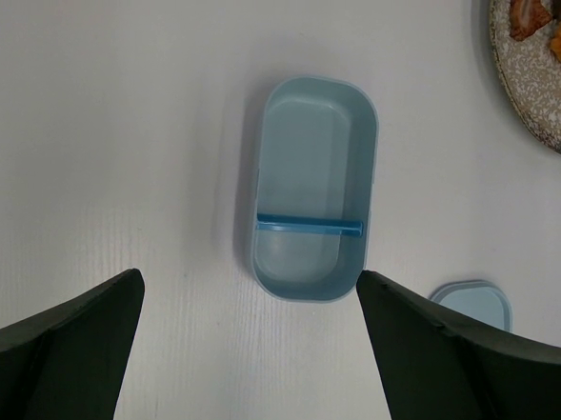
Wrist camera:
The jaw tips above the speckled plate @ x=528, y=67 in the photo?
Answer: No.
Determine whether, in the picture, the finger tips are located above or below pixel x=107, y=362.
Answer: The finger tips appear above pixel x=107, y=362 in the picture.
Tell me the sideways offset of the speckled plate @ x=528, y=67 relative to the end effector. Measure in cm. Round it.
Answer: Should be 28 cm to the right.
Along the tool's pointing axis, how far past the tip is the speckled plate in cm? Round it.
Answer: Close to 30 cm.
